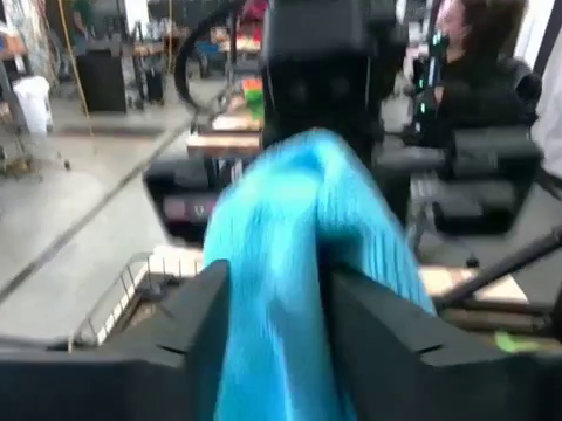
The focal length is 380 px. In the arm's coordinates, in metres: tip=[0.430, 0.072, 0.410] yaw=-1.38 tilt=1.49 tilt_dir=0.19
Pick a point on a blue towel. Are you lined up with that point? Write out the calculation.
Blue towel: at (303, 204)
Going straight down, the gripper lands at: (282, 279)
Gap right in the image ≈ 0.006 m
Gap up in the image ≈ 0.004 m
Image right, in the arm's axes = (cos(yaw), sin(yaw)) = (cos(-1.38), sin(-1.38)) = (0.190, -0.982)
Image up, in the arm's axes = (-sin(yaw), cos(yaw)) = (0.982, 0.190)
Move = gap right × image right + gap up × image up = 0.006 × (0.190, -0.982) + 0.004 × (0.982, 0.190) = (0.005, -0.005) m
Goal = tip + move = (0.430, 0.072) + (0.005, -0.005) = (0.435, 0.067) m
Distance to move = √(0.005² + (-0.005)²) = 0.007 m
Lined up (within 0.02 m)? 0.007 < 0.02, so yes
